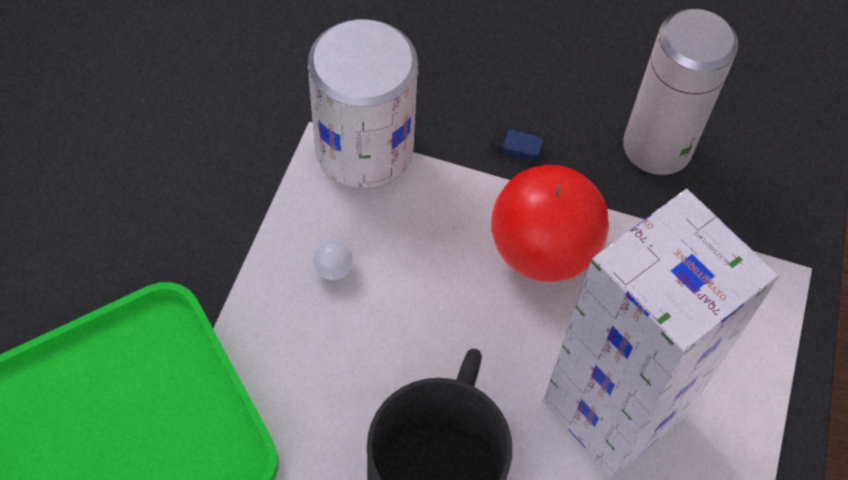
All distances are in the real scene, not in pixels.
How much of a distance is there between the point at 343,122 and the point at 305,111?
116 millimetres

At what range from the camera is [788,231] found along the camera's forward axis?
838mm

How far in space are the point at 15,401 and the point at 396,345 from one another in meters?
0.25

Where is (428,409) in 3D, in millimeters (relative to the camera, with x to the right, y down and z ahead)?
(3, 107, 718)

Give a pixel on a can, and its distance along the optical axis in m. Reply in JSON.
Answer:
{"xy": [363, 102], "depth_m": 0.747}

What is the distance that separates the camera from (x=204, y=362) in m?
0.76

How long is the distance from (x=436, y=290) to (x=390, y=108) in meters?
0.13

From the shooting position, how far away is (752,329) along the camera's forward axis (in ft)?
2.61

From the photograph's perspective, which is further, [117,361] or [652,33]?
[652,33]

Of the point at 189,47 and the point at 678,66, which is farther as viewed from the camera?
the point at 189,47

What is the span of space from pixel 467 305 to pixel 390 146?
12.4cm

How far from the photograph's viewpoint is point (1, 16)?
0.91 meters

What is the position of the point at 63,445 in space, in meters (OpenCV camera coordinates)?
(-0.233, 0.133, 0.732)

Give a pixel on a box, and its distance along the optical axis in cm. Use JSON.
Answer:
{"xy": [653, 329], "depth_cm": 57.7}

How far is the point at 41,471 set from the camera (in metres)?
0.72

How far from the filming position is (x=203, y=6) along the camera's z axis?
3.028 feet

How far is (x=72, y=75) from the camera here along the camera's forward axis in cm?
88.4

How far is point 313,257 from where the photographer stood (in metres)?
0.79

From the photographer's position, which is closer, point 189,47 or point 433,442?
point 433,442
